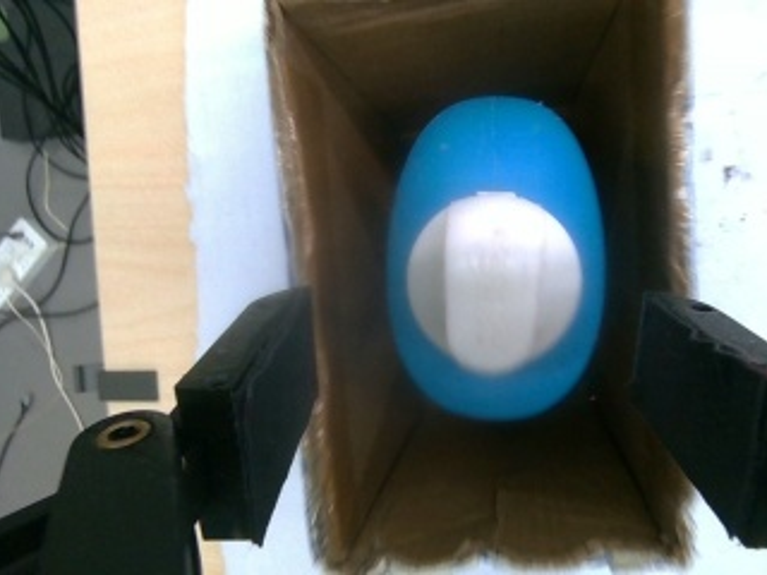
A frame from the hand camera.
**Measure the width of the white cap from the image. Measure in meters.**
Measured across, the white cap comes to 0.034 m.

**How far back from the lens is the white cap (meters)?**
Relative to the camera, the white cap sits at a depth of 0.100 m.

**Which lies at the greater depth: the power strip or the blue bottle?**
Of the two, the power strip and the blue bottle, the farther is the power strip.

